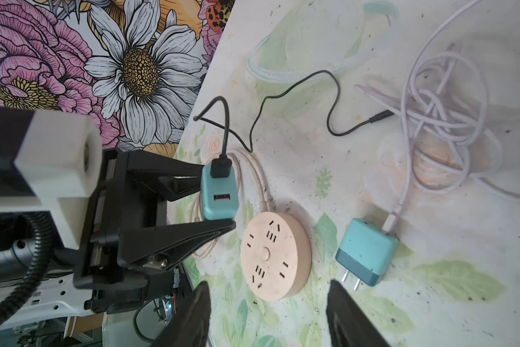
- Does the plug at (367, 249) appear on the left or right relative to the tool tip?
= right
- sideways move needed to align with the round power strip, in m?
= right by 0.007
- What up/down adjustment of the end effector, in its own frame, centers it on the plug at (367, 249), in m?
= down by 0.061
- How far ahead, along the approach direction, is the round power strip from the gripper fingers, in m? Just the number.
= 0.134
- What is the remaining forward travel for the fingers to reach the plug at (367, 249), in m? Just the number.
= 0.082
